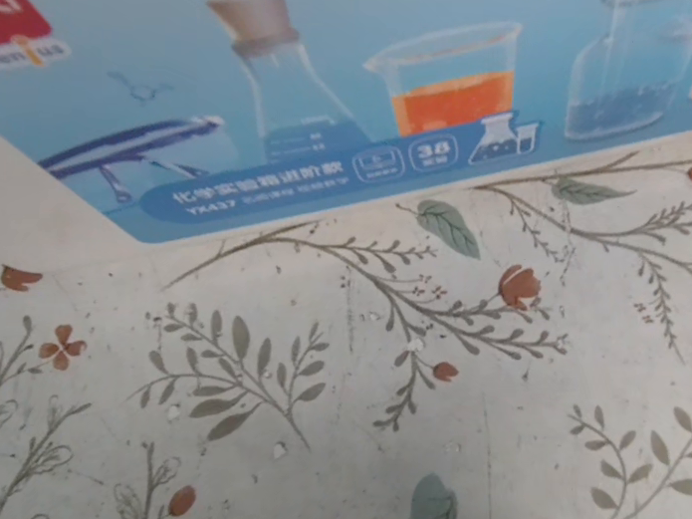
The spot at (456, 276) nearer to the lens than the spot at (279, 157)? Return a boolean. False
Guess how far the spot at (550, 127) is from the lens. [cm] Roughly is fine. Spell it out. Sixteen centimetres
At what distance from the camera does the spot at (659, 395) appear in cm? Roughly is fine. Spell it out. Sixteen centimetres
